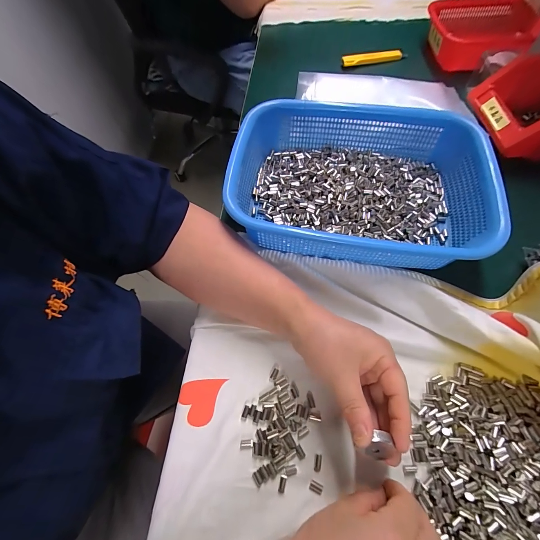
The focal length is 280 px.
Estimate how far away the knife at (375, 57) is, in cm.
52.8
